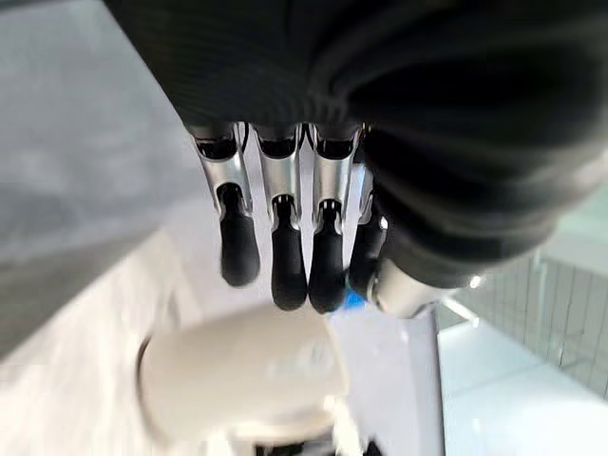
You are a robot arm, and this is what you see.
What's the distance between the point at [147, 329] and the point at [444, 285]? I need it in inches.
It comes to 8.1 in.
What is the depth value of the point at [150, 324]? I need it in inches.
It's 8.6 in away.
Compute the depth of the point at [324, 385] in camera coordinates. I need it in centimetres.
Approximately 19.3 cm.
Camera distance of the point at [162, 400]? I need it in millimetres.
About 180 mm.
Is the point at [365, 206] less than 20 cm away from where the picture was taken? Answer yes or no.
Yes.
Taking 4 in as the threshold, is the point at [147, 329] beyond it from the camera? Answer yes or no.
Yes.
